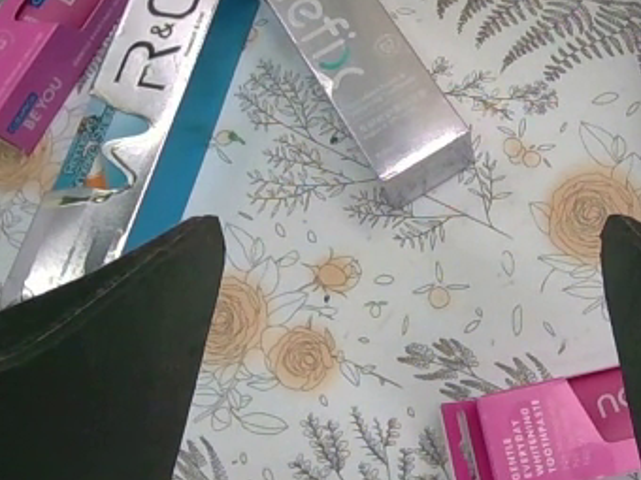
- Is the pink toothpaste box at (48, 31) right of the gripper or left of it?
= left
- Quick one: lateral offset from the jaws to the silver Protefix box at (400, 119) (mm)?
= left 6
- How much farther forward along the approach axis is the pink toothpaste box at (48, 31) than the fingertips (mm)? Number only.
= 191
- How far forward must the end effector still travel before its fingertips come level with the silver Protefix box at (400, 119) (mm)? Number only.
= 127
